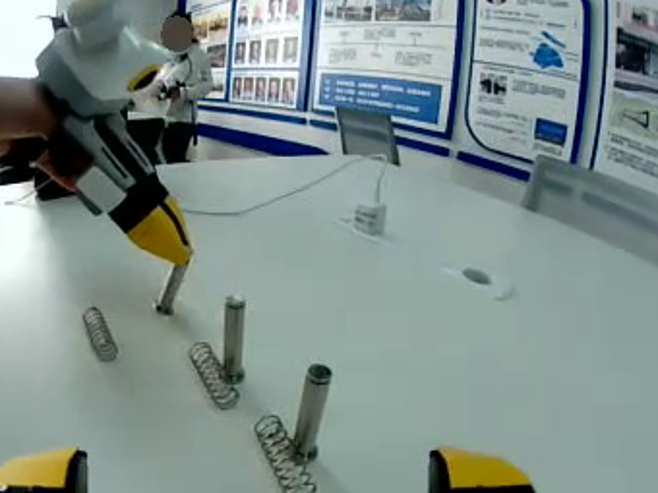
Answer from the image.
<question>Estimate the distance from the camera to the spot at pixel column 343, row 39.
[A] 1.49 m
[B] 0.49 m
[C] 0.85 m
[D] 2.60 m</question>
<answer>D</answer>
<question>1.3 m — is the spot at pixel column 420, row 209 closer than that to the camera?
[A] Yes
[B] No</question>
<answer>A</answer>
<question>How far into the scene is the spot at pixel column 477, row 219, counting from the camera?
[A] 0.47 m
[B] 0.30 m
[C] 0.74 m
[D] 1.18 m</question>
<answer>C</answer>
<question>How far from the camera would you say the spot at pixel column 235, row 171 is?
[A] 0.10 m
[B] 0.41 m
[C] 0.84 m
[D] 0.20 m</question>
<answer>C</answer>
